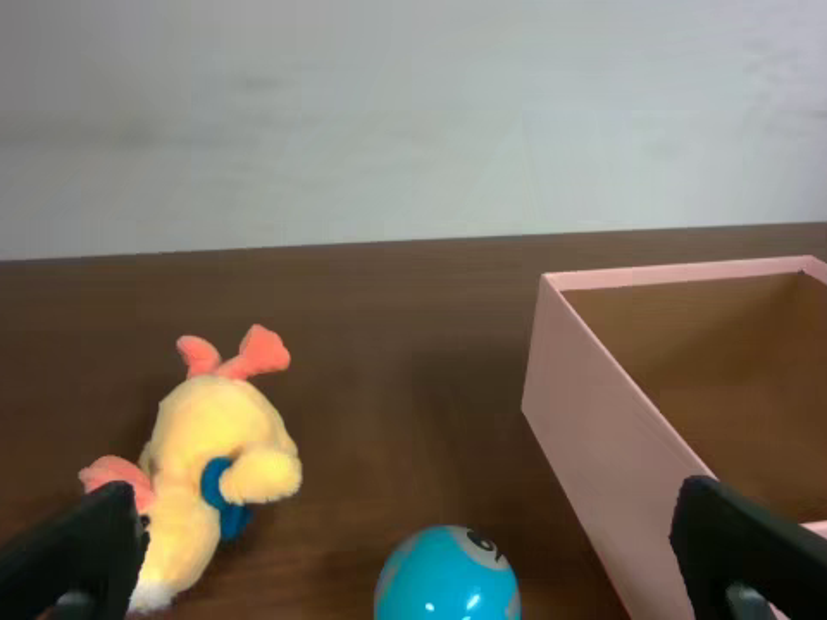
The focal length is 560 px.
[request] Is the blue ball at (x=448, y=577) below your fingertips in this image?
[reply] Yes.
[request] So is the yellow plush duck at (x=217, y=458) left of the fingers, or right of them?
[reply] I'm going with left.
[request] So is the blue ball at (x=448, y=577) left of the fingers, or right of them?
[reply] I'm going with right.
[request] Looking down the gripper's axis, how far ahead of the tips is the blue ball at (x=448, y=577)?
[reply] That'd be 7.2 cm.
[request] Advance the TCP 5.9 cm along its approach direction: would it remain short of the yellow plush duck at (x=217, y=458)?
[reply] yes
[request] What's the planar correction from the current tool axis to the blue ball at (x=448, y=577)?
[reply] The sideways and vertical offset from the gripper's axis to the blue ball at (x=448, y=577) is 1.3 cm to the right and 10.8 cm down.
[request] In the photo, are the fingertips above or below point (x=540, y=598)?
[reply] The fingertips appear above point (x=540, y=598) in the photo.
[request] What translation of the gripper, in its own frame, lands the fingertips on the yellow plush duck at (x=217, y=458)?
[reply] Go 9.4 cm to the left, 10.9 cm down and 13.7 cm forward.
